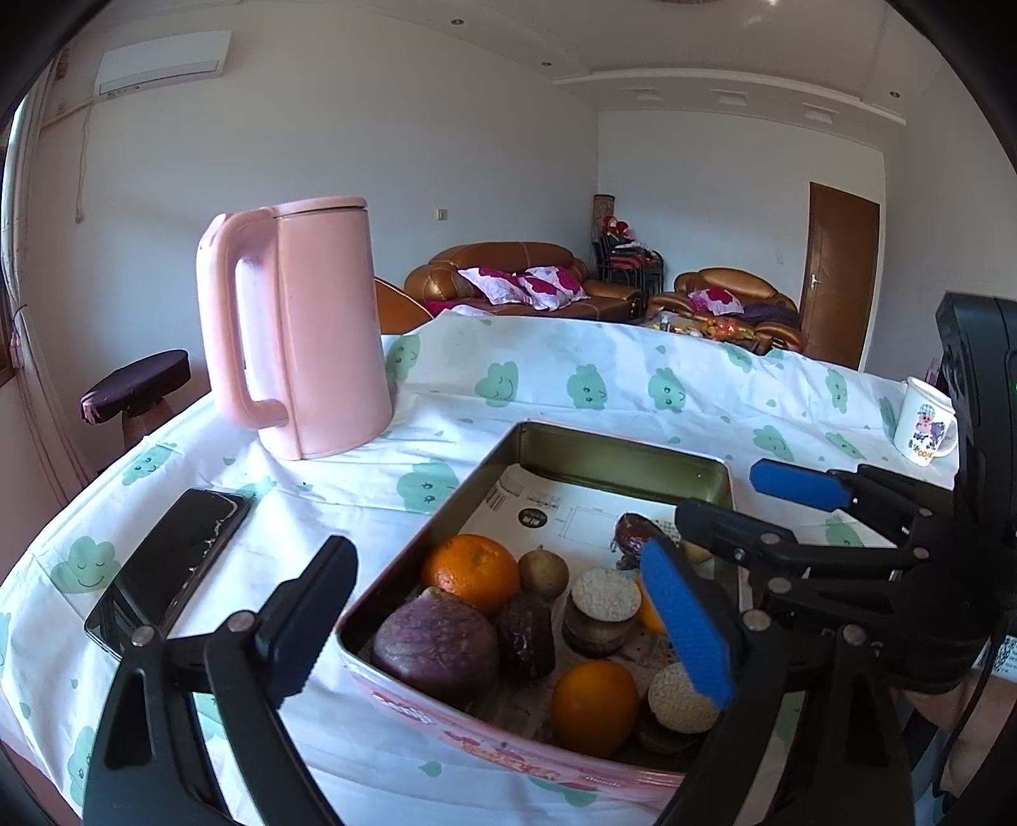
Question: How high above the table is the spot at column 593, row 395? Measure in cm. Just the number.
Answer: 0.0

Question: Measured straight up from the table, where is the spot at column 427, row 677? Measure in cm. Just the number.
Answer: 4.1

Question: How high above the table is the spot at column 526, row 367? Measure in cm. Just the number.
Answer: 2.5

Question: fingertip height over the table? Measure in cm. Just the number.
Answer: 7.3

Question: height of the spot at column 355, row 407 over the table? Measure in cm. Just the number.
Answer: 2.8

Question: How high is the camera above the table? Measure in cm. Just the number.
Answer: 16.8

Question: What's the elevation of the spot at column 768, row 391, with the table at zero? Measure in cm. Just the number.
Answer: 2.4

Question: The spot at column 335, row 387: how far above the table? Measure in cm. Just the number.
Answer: 5.1

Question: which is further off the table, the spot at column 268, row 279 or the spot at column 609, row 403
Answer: spot at column 268, row 279

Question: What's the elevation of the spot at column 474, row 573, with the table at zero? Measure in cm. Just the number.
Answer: 3.4

